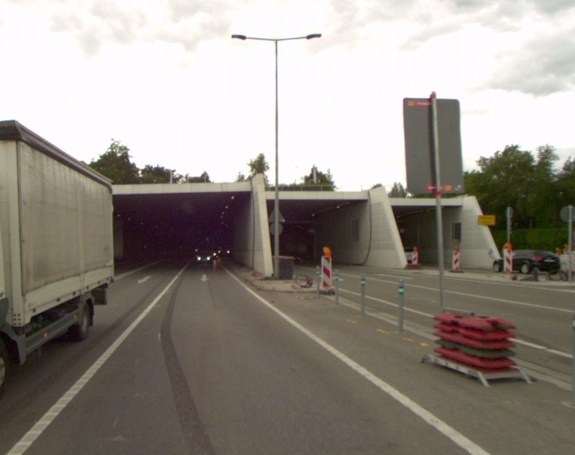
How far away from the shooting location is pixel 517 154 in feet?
170

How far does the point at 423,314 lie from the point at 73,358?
27.1 ft

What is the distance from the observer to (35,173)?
5317 millimetres

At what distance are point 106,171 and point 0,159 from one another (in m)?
67.2

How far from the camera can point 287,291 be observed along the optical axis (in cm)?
1696

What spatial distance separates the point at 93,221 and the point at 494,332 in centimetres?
793

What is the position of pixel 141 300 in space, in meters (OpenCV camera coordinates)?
(-5.00, 2.47, 14.95)

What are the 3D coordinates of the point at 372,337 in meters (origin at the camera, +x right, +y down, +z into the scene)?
(1.50, 2.06, 8.88)

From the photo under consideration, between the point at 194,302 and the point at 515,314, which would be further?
the point at 194,302

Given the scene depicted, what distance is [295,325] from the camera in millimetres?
10156

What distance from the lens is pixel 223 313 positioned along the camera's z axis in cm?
1199

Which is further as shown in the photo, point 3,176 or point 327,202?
point 327,202

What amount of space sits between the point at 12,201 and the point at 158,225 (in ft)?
213

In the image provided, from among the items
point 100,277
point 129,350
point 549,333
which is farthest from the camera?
point 549,333

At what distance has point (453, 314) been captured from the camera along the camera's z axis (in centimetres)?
1194

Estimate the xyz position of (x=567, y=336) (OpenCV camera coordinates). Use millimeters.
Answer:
(4901, 1985, 9170)

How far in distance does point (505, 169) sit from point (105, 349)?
171 feet

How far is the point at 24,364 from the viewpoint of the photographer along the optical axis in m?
4.95

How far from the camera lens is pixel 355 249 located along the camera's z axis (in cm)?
4163

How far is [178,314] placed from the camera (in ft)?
38.3

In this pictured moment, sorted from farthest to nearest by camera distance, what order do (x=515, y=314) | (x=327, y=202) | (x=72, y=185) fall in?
(x=327, y=202), (x=515, y=314), (x=72, y=185)

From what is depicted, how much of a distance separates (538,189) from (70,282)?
50.9m
